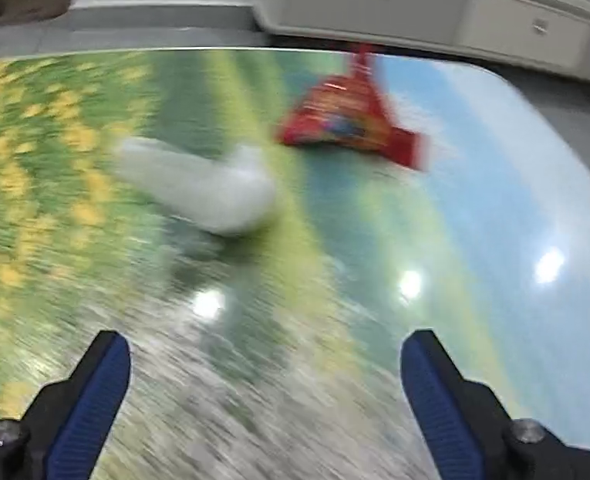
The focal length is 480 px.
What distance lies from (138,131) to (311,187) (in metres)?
0.12

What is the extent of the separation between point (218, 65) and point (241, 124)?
0.08 metres

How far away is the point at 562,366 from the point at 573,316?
0.128ft

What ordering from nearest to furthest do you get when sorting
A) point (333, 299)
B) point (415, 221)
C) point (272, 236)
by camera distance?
point (333, 299)
point (272, 236)
point (415, 221)

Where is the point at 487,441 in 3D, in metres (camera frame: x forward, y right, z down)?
(0.075, 0.035, 0.036)

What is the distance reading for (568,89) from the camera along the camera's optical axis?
175.8 cm

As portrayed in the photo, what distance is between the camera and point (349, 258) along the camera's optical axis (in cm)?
24.3

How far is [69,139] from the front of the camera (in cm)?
27.1

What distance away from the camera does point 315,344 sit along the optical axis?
0.671 feet

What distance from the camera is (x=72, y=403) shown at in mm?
80

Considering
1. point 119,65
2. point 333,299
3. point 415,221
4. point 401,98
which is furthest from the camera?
point 401,98

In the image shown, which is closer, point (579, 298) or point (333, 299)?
point (333, 299)

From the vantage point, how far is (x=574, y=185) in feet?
1.09

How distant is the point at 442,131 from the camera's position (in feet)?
1.14

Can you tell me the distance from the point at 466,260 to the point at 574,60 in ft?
5.78

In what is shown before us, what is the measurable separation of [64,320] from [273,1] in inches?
48.30

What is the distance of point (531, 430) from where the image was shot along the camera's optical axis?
7.5 centimetres

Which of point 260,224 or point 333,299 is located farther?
point 260,224

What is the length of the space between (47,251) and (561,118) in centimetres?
177.8

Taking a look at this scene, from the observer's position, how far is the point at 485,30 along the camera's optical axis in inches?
53.93

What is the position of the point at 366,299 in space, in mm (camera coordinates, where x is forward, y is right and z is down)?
(227, 35, 29)

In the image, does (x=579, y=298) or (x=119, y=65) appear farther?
(x=119, y=65)

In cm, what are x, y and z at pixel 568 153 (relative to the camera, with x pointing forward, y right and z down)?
(36.8, 24.6, -7.3)
